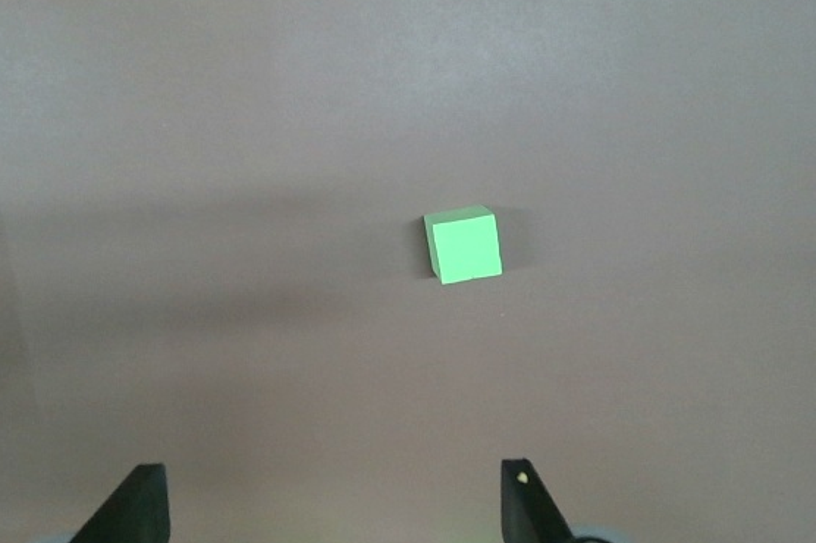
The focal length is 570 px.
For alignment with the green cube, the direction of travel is right.
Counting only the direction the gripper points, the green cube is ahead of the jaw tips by 14.8 inches.
